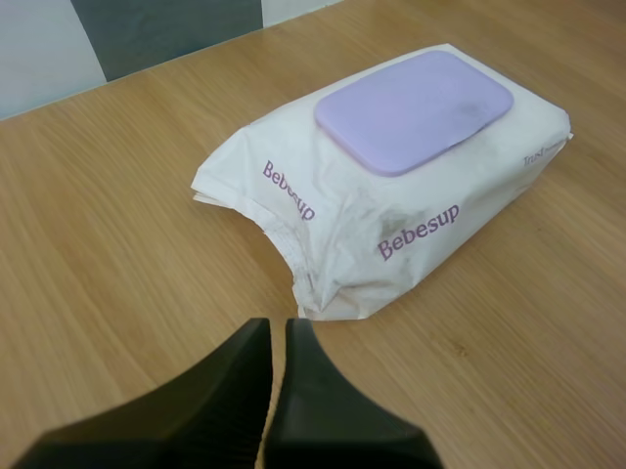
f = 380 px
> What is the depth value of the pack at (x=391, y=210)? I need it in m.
Roughly 0.182 meters from the viewpoint.
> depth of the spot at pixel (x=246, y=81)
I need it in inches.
12.9 inches or so.
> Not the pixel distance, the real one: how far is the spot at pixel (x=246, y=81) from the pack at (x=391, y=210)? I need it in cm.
Around 21.3 centimeters, point to point.
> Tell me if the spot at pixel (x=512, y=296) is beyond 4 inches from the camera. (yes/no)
yes
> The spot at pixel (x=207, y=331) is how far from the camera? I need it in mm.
Somewhere near 212 millimeters.
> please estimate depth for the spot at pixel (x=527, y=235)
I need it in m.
Close to 0.265 meters.
